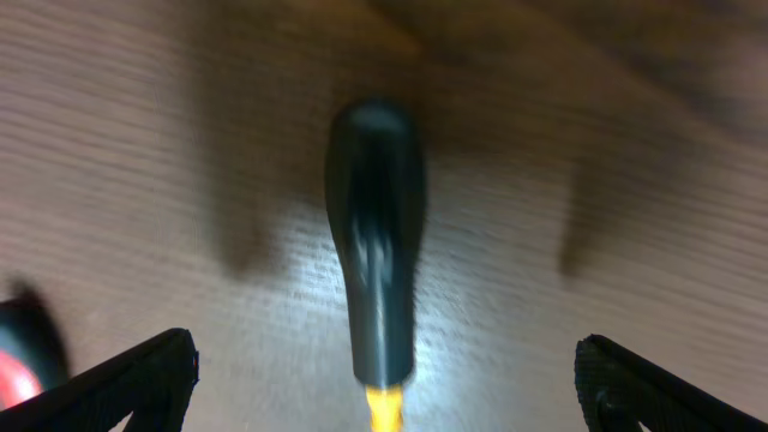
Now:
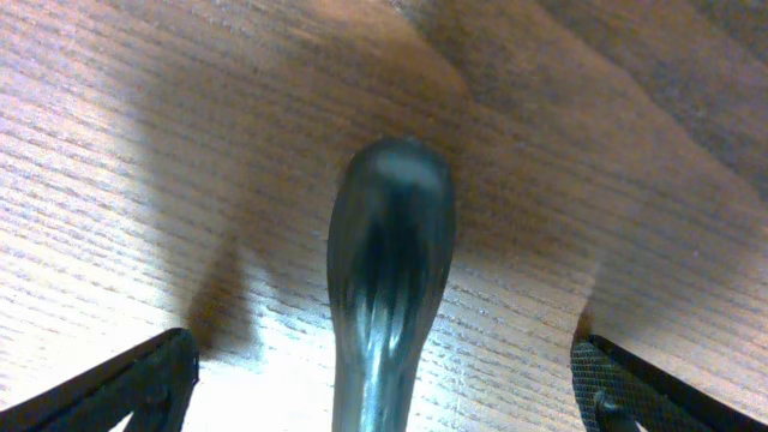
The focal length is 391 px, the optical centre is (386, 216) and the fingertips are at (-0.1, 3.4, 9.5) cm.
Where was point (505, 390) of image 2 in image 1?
[502, 313]
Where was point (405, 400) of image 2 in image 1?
[409, 318]
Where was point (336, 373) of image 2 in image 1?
[347, 299]
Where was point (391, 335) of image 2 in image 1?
[385, 262]
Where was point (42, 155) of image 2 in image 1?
[101, 125]
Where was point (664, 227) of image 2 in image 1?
[616, 148]
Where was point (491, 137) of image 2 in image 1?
[449, 89]
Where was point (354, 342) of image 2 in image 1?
[356, 272]
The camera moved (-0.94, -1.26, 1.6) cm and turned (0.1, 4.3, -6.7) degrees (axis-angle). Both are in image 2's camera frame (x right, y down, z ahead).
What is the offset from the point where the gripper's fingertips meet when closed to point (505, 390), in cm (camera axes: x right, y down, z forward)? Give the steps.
In image 1: (502, 313)
Lens distortion: small
With the camera's turn undone = (502, 313) rotated by (-0.1, -4.3, 6.7) degrees = (459, 323)
Shift in y = 323 - 390 = -67 px
Pixels from centre = 323 - 216 = 107 px
Depth = (focal length * move down - pixels from centre * move ahead) / shift = (391 * (-1.26) - 107 * 1.6) / (-67) = (-492.66 - 171.2) / (-67) = -663.86 / (-67) = 9.9 cm
Right of the camera = (x - centre x) * depth / focal length = (505 - 386) * 9.9 / 391 = 3.0 cm
Down from the camera = (y - centre y) * depth / focal length = (390 - 216) * 9.9 / 391 = 4.4 cm
From the fingertips = (right, down, depth) - fingertips = (3.0, 4.4, 9.9) - (-0.1, 3.4, 9.5) = (3.1, 1.0, 0.4) cm
Would the fingertips close on that exact spot? maybe
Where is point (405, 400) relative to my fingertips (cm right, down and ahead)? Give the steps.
In image 1: (409, 318)
Lens distortion: small
With the camera's turn undone = (409, 318) rotated by (-0.1, -4.3, 6.7) degrees = (368, 319)
Shift in y = 319 - 400 = -81 px
Pixels from centre = 319 - 216 = 103 px
Depth = (focal length * move down - pixels from centre * move ahead) / shift = (391 * (-1.26) - 103 * 1.6) / (-81) = (-492.66 - 164.8) / (-81) = -657.46 / (-81) = 8.1 cm
Right of the camera = (x - centre x) * depth / focal length = (405 - 386) * 8.1 / 391 = 0.4 cm
Down from the camera = (y - centre y) * depth / focal length = (400 - 216) * 8.1 / 391 = 3.8 cm
From the fingertips = (right, down, depth) - fingertips = (0.4, 3.8, 8.1) - (-0.1, 3.4, 9.5) = (0.5, 0.4, -1.4) cm
Would the fingertips close on that exact spot? yes
